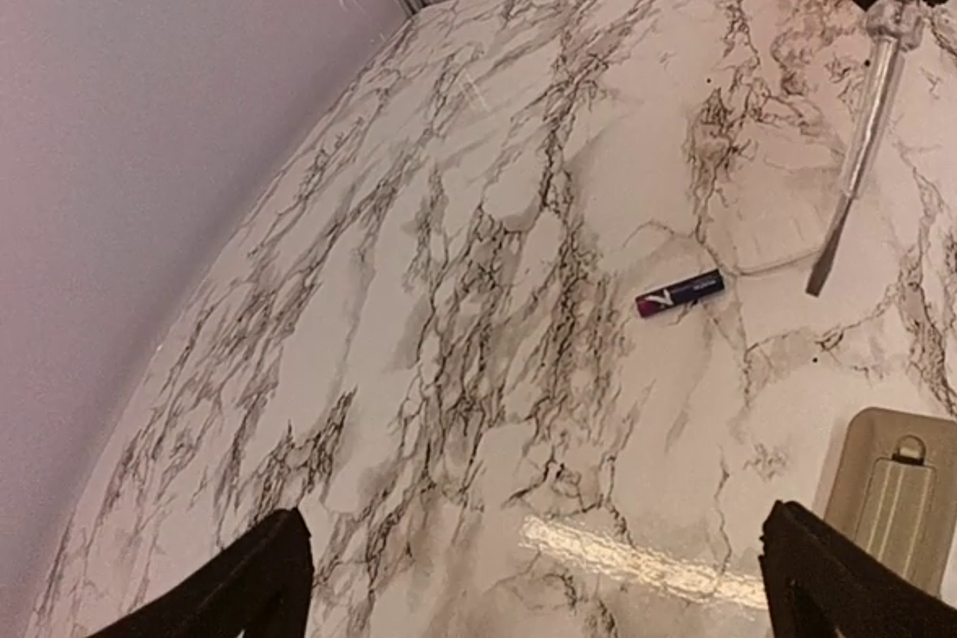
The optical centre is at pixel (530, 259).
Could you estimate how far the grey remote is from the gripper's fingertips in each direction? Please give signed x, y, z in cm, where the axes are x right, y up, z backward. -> (12.0, -2.7, -5.0)
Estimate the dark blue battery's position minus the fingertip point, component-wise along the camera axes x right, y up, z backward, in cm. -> (7.1, 3.7, -16.1)
